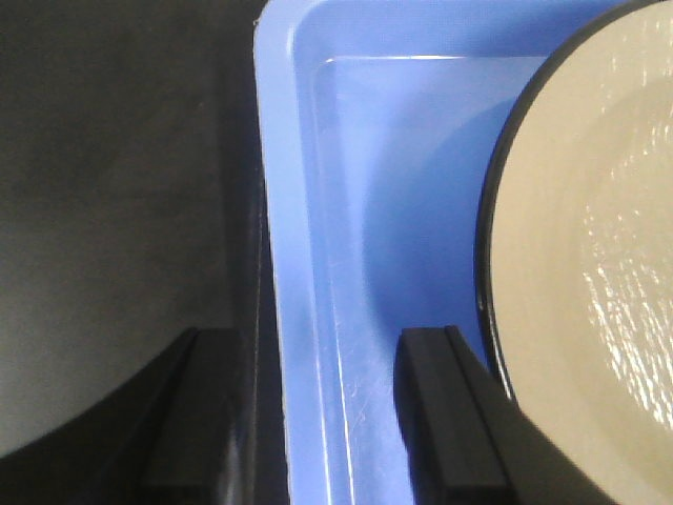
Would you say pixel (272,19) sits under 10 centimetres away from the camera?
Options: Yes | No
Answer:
No
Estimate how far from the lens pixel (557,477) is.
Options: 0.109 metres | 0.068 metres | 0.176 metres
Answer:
0.068 metres
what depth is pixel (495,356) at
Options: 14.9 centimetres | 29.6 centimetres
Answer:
14.9 centimetres
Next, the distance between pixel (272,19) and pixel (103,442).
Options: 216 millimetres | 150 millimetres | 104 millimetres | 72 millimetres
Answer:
150 millimetres
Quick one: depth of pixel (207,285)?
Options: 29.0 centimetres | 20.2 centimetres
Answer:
20.2 centimetres
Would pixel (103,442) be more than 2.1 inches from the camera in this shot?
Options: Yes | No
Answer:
Yes
